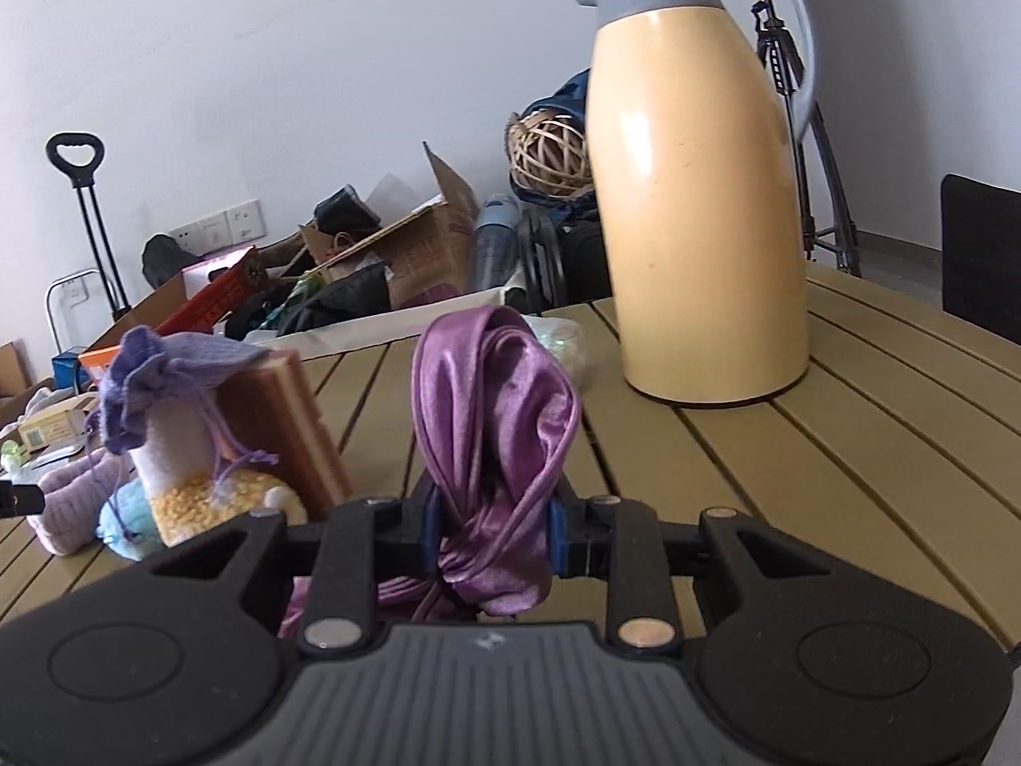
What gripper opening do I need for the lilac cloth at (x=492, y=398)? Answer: 32 millimeters
